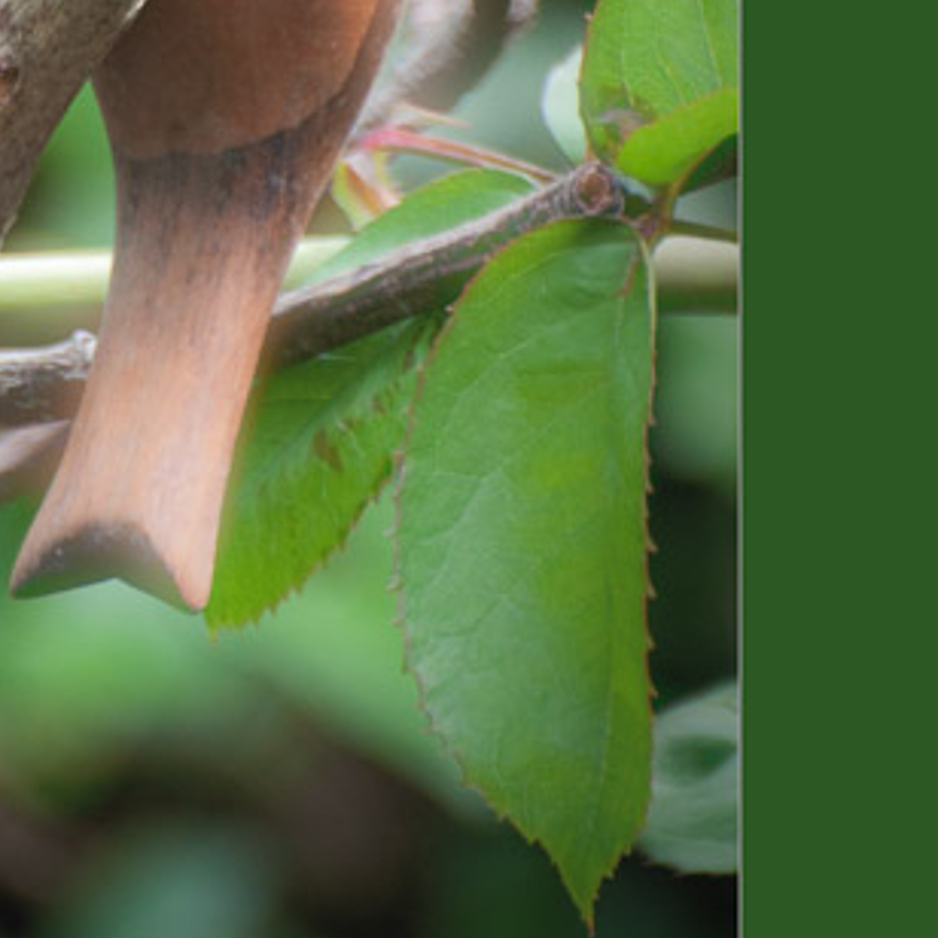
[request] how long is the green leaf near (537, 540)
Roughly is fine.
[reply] 7 centimetres
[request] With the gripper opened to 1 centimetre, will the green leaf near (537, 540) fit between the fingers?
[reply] No
